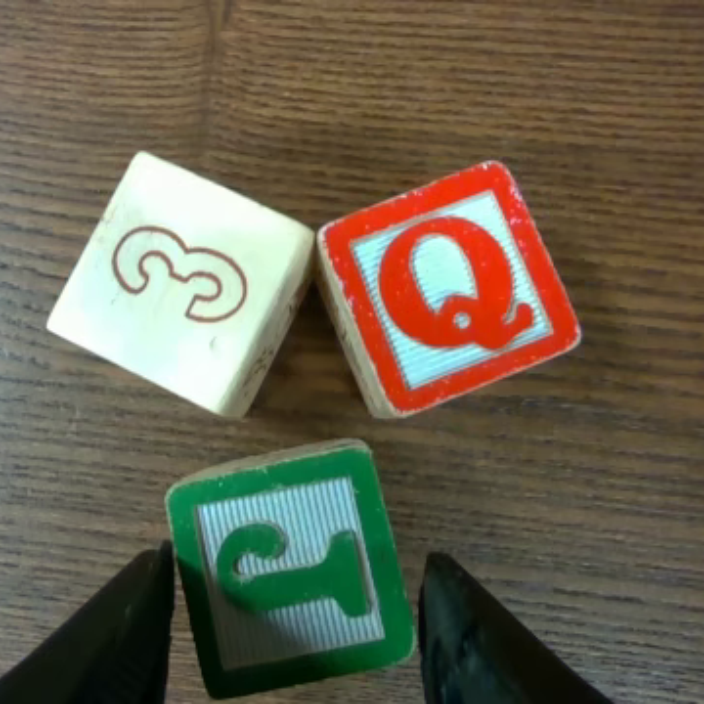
> Please estimate how far the plain pale block at (188, 282) lies ahead of the gripper tips along its pointing axis.
a) 32 millimetres
b) 15 millimetres
b) 15 millimetres
> Please estimate how far the red-lettered block at (448, 304) lies ahead of the gripper tips along its pointing axis. Use millimetres.
13 millimetres
> Say whether I should move up or down, in my camera's view, to point at the plain pale block at (188, 282).
a) up
b) down
a) up
> To aim the TCP right at the green-marked block at (284, 538), is that up or down in the image?
a) up
b) down
a) up
> What's the image-vertical offset of the red-lettered block at (448, 304) from the gripper's line in the wrist camera?
a) up by 40 millimetres
b) down by 40 millimetres
a) up by 40 millimetres
> How much left-right adjustment before the fingers are lined up with the plain pale block at (188, 282), in millimetres?
left by 15 millimetres
> to reach the red-lettered block at (448, 304) do the jaws go right?
a) Yes
b) No
a) Yes
